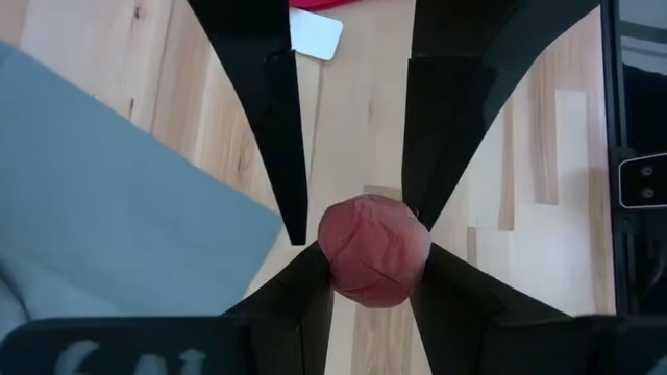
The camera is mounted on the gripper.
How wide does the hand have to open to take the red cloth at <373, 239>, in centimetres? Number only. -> 2.6
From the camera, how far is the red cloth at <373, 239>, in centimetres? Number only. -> 8.4
